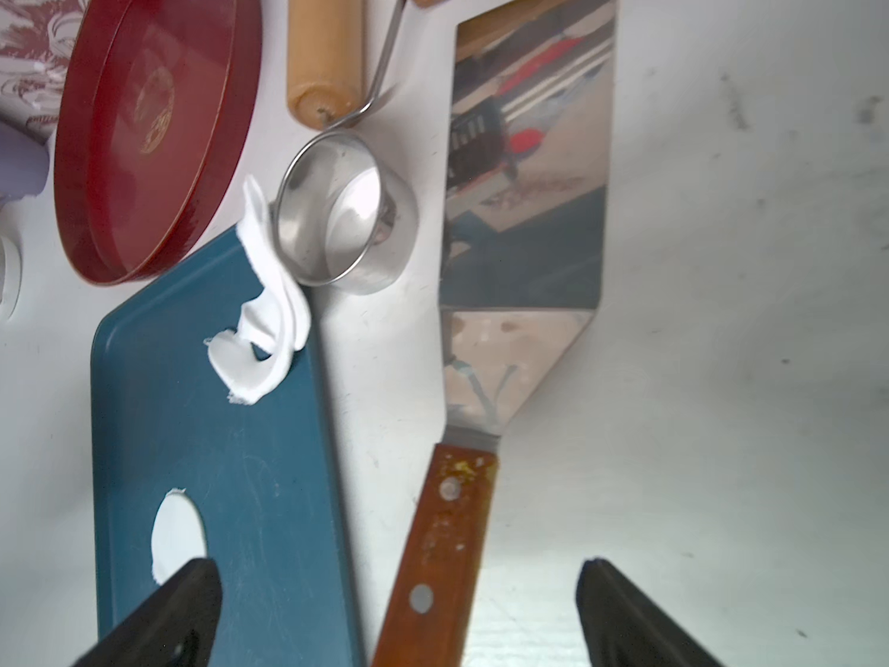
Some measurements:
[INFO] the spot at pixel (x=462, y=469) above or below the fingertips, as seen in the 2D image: above
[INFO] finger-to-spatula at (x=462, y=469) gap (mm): 44
